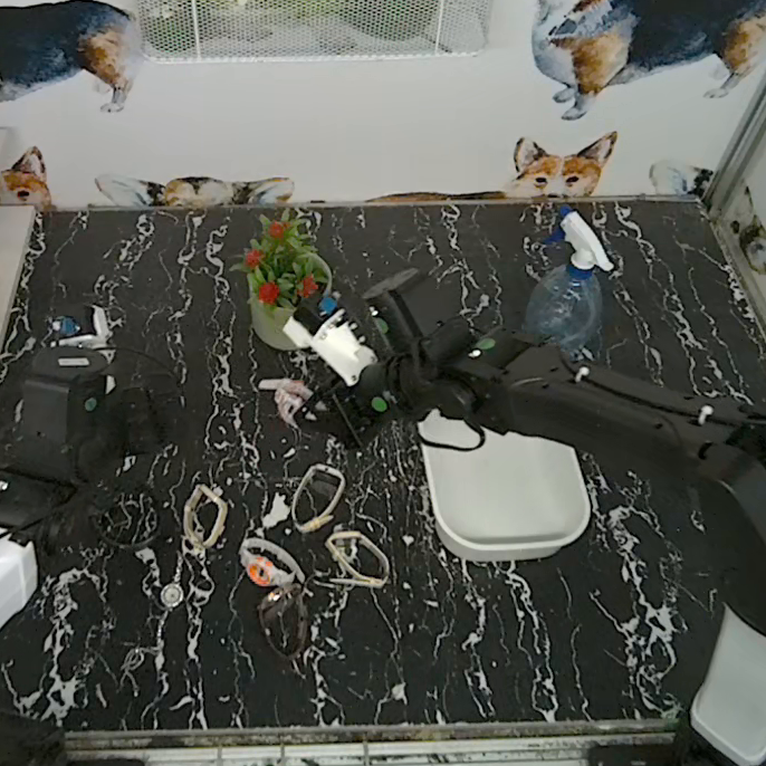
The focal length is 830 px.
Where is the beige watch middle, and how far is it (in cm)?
(316, 496), 94.8 cm
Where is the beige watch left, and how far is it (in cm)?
(191, 530), 91.6 cm
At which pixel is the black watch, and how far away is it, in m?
(285, 612), 0.867 m
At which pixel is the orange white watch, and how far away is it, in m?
(266, 565), 0.868 m
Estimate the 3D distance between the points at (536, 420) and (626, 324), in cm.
55.1
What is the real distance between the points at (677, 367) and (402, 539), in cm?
43.4
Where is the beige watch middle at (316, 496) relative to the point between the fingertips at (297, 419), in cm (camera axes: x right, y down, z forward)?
2.2, 9.9, 6.8
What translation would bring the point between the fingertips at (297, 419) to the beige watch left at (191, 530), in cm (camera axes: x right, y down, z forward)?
-11.6, 12.9, 3.5
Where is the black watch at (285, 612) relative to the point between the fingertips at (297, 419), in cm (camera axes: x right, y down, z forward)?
-1.3, 19.9, -1.3
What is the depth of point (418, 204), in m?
1.266
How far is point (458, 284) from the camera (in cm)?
115.6
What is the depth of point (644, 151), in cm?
123.0
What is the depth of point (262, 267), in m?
1.010
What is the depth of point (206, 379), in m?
1.057
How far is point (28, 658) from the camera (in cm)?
84.1
